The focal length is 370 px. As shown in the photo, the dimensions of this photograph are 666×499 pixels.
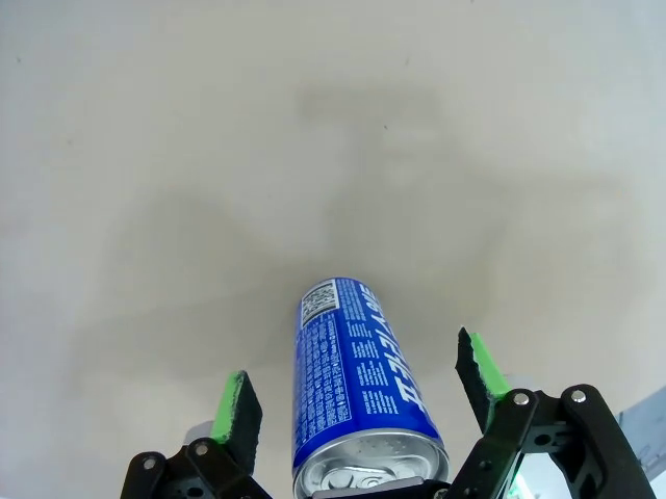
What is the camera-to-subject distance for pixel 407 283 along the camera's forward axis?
232mm

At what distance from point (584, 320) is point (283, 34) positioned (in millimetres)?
296

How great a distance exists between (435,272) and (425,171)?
64 millimetres

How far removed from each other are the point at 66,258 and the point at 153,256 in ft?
0.223

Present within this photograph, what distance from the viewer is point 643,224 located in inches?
9.34

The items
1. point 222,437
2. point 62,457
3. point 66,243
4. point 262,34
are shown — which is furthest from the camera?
point 62,457

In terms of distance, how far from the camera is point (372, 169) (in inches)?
8.16

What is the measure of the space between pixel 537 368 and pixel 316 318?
20.0 cm

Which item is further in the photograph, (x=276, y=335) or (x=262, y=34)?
(x=276, y=335)

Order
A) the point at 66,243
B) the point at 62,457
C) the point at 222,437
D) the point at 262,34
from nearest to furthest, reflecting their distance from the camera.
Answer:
the point at 222,437, the point at 262,34, the point at 66,243, the point at 62,457

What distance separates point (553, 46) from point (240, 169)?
0.216 meters

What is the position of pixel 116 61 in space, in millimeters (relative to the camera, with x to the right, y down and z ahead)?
(-131, -120, 170)

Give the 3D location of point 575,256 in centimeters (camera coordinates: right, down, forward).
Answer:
(17.3, -0.8, 23.9)

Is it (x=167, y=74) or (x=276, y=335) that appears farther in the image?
(x=276, y=335)

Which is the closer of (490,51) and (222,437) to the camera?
(222,437)

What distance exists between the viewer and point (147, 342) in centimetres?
22.7

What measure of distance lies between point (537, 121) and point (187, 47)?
0.216 m

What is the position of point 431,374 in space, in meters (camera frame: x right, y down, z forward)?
(0.065, 0.077, 0.256)

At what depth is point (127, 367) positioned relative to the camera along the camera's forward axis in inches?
9.13

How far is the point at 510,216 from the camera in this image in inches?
8.82

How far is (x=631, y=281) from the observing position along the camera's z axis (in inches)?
9.95

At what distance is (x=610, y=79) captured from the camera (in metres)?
0.199

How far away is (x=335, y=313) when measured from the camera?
174 mm
